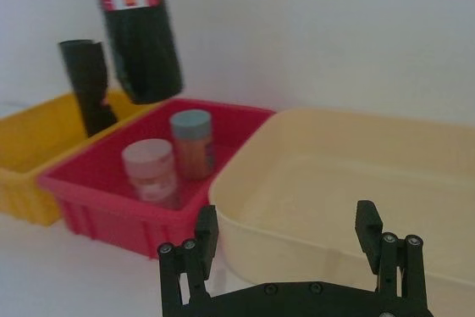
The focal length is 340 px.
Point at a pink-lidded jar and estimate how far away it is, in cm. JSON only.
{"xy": [147, 158], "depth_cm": 33.3}
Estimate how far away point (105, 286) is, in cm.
29.9
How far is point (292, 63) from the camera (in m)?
0.454
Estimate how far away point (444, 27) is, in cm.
37.6
